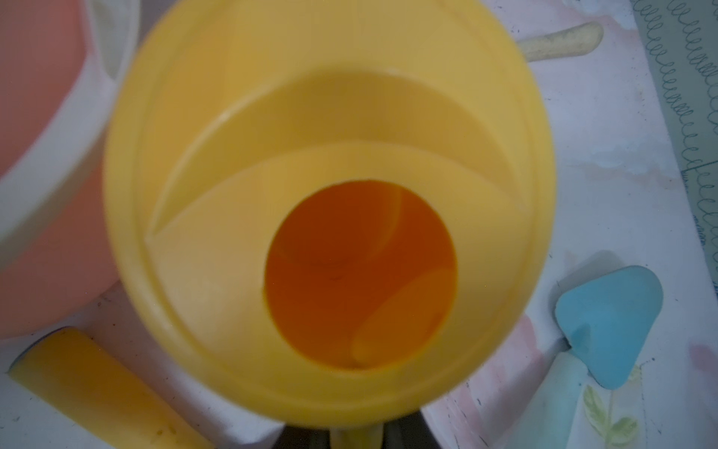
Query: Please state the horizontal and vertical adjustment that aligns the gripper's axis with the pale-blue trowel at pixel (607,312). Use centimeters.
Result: Right: 19.9 cm and down: 6.3 cm.
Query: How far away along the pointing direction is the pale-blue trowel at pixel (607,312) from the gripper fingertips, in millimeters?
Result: 83 mm.
